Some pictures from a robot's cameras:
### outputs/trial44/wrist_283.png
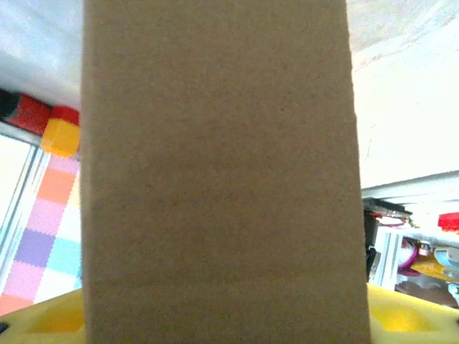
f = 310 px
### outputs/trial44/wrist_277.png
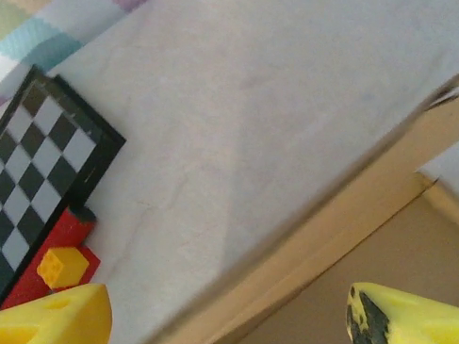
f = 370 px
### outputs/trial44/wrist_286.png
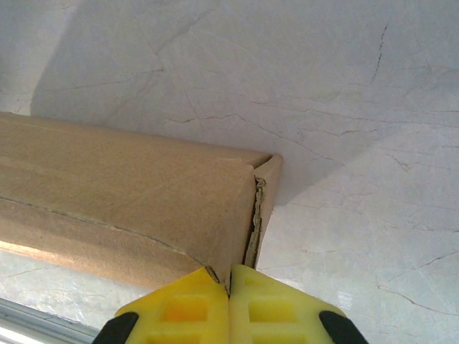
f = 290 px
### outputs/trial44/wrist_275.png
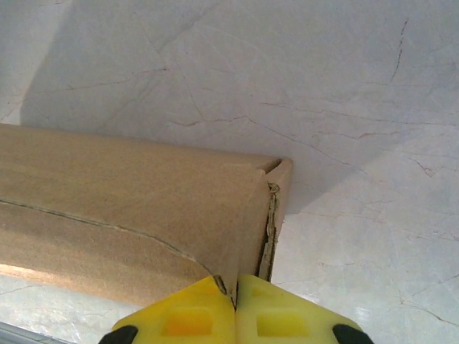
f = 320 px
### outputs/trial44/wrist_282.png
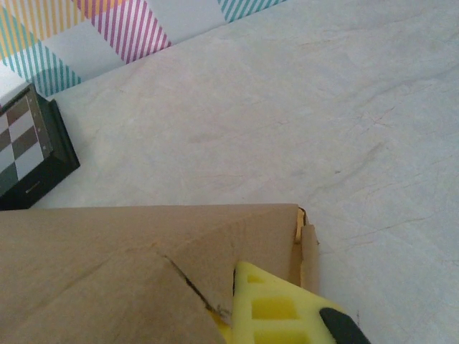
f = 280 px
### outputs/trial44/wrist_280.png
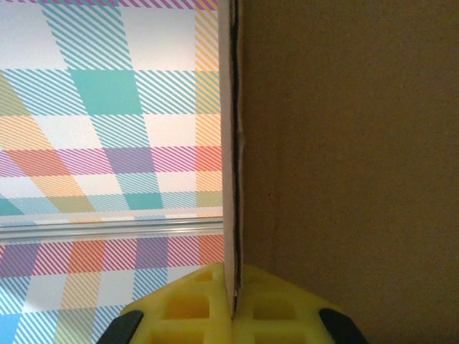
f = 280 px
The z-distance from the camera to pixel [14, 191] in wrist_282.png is 35 centimetres.
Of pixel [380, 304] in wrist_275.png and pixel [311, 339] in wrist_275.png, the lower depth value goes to pixel [311, 339] in wrist_275.png.
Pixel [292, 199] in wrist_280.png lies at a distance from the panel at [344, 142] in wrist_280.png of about 3 centimetres.
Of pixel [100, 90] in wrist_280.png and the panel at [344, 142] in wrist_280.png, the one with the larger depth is pixel [100, 90] in wrist_280.png.
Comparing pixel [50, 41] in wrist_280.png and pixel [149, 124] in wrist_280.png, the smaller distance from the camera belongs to pixel [50, 41] in wrist_280.png.
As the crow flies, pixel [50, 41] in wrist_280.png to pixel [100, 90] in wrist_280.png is 9 centimetres.
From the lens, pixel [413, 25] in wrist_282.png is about 28 centimetres away.
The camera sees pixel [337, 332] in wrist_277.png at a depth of 33 centimetres.
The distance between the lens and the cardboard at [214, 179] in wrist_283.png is 6 centimetres.
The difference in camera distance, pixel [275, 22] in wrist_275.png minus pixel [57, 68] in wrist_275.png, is -5 centimetres.
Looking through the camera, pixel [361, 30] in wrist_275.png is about 24 centimetres away.
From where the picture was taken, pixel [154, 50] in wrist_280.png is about 37 centimetres away.
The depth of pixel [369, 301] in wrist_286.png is 25 centimetres.
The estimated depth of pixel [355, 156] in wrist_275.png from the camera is 24 centimetres.
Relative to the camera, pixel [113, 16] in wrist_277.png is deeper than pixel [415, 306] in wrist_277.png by 42 centimetres.
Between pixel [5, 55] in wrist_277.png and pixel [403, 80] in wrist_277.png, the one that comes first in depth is pixel [403, 80] in wrist_277.png.
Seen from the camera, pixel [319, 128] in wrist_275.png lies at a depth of 25 centimetres.
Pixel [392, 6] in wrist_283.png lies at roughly 11 centimetres from the camera.
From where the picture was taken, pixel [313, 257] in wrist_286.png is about 25 centimetres away.
